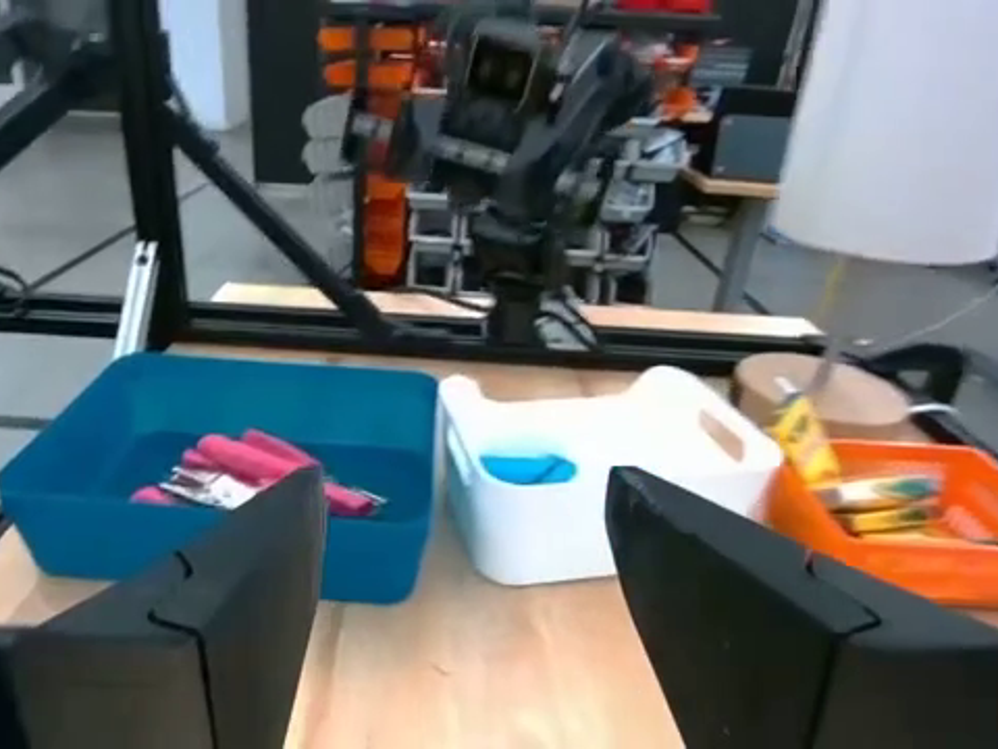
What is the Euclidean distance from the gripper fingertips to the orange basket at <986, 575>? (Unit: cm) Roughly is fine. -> About 44cm.
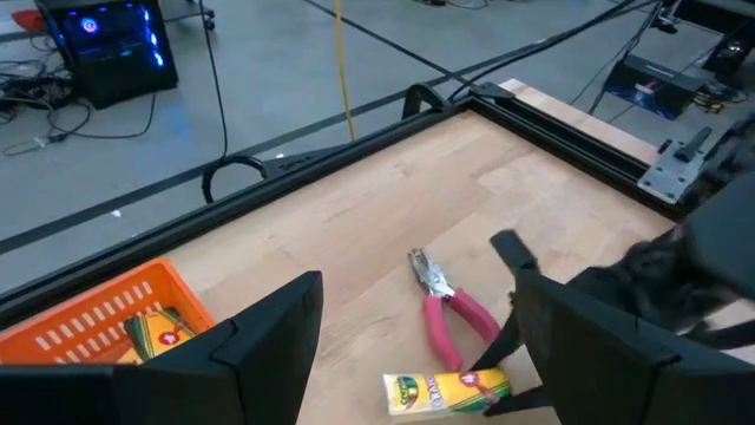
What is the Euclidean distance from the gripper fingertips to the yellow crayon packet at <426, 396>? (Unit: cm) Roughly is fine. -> About 21cm.
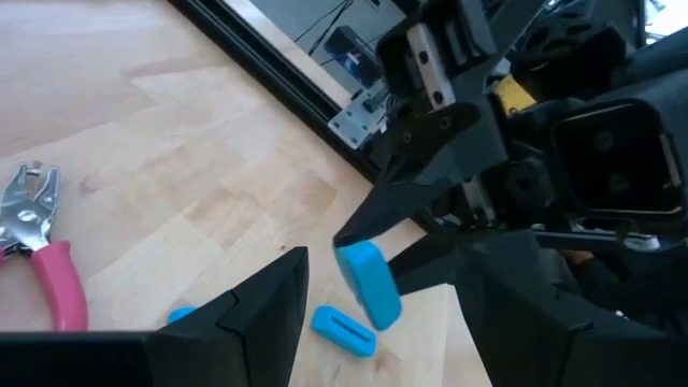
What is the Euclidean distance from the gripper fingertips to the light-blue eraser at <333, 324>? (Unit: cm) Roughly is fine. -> About 19cm.
